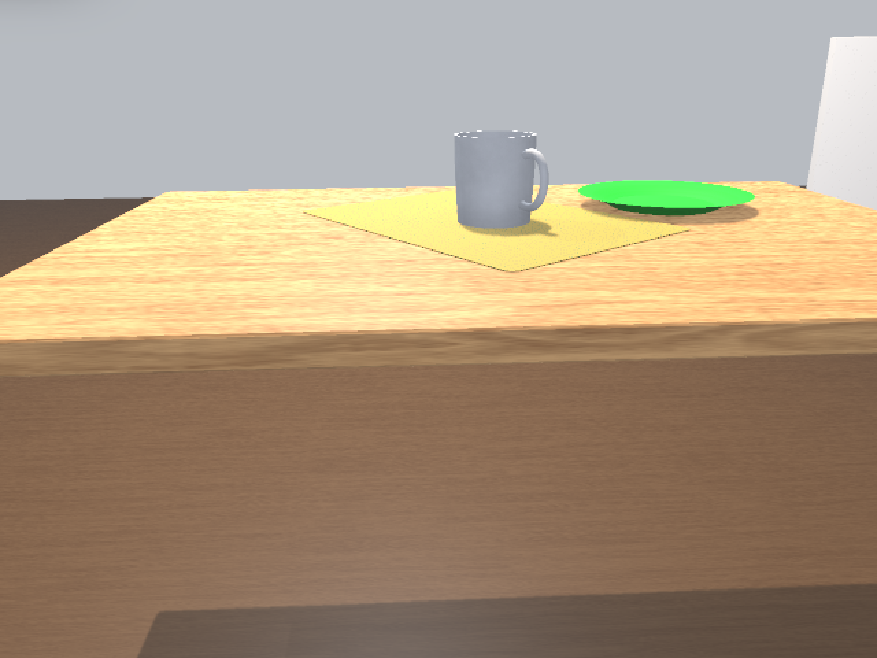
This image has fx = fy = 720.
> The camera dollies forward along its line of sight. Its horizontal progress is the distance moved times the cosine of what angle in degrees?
20°
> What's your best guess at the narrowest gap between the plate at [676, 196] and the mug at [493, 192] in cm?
9.0 centimeters
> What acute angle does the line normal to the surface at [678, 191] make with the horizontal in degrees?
78°
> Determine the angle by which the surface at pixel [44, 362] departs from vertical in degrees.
0°
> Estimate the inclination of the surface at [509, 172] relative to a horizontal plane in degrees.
88°
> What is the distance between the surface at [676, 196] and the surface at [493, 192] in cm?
32.5 centimeters
